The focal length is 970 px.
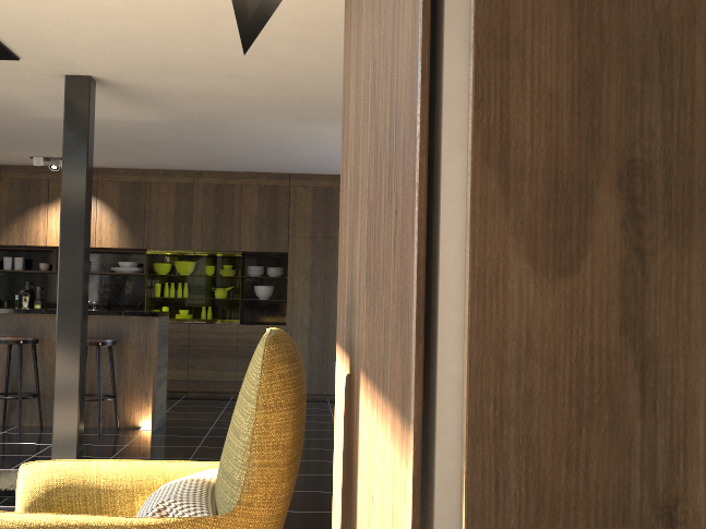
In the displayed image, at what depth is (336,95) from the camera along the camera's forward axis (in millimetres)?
7152

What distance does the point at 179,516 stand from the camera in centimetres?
238

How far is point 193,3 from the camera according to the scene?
499 cm

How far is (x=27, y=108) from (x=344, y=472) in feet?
20.0

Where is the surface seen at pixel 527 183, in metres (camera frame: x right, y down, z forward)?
(0.21, -0.10, 1.19)

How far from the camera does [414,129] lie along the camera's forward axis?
4.04 feet

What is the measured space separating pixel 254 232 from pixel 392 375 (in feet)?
33.5

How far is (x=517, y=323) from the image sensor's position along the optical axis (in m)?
1.18

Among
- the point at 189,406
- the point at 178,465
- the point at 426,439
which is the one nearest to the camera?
the point at 426,439

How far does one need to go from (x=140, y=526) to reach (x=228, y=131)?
6.89 m

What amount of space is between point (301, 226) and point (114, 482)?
8.82 metres

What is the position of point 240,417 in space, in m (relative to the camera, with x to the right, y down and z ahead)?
(-0.28, 0.38, 2.37)

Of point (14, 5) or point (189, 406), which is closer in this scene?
point (14, 5)

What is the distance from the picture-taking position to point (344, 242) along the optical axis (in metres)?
3.12

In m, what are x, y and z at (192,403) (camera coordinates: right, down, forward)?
(-1.78, 1.54, 10.72)

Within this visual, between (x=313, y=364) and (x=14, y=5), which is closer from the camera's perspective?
(x=14, y=5)

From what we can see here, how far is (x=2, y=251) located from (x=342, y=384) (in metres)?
10.2

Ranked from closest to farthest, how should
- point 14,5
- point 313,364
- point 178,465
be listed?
point 178,465, point 14,5, point 313,364

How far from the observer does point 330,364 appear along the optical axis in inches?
455

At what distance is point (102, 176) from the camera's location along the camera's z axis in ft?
37.7

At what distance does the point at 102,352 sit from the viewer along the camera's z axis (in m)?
8.57

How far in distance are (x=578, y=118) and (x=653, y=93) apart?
0.32 ft

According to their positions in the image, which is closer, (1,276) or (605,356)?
(605,356)
